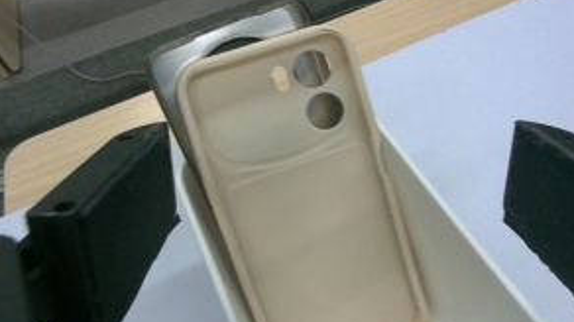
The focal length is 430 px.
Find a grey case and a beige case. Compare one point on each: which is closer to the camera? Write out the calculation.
Grey case: pixel (185, 63), depth ≈ 18.9 cm
Beige case: pixel (313, 222), depth ≈ 21.0 cm
Compare the depths: 18.9 < 21.0
Closer to the camera: grey case
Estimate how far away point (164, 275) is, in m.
0.268
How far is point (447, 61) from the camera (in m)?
0.373
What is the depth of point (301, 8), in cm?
19.9
